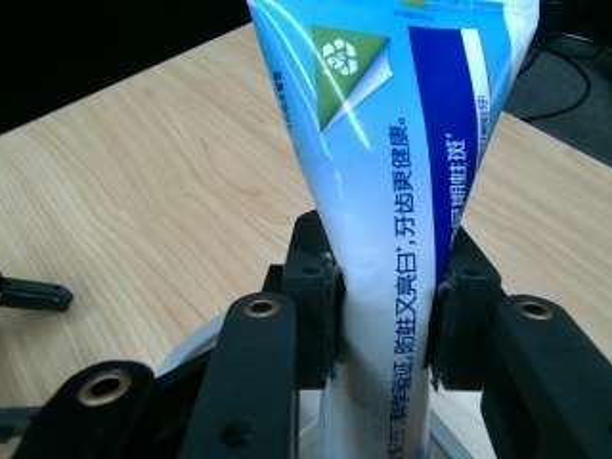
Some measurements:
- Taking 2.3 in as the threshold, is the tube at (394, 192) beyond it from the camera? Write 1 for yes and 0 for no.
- 1
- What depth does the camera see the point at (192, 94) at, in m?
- That's 0.446 m.
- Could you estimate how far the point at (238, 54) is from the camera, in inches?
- I'd estimate 19.2 in.
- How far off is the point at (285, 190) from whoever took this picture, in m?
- Roughly 0.353 m.
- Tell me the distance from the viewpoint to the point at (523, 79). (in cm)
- Somewhere near 146.2 cm.
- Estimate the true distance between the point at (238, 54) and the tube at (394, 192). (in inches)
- It's about 18.2 in.
